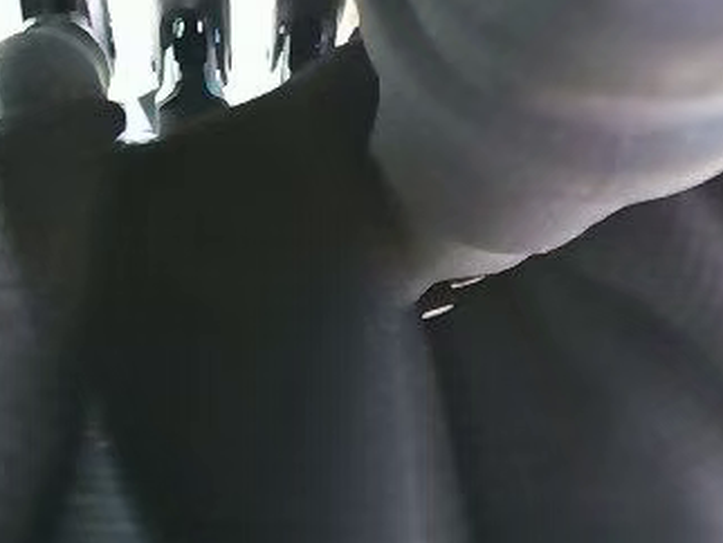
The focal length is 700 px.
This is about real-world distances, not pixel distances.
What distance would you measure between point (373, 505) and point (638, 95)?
38mm

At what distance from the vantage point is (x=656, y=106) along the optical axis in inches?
2.01

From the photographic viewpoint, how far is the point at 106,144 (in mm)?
71

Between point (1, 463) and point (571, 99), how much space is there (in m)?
0.052

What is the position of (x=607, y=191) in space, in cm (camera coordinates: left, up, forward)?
(-1.9, 0.6, 5.8)

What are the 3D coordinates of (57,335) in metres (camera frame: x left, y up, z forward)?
(0.028, -0.006, 0.062)

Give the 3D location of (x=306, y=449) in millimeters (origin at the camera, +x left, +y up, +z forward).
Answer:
(5, -15, 63)

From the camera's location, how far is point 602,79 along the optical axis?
0.158ft

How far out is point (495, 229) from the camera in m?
0.064

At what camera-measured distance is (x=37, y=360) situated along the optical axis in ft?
0.199

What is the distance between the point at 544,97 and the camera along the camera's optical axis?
5.1 centimetres

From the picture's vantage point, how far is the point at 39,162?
6.8 cm

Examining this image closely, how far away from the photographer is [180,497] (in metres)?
0.061

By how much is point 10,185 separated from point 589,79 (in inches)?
2.06

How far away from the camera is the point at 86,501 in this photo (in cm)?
5.9
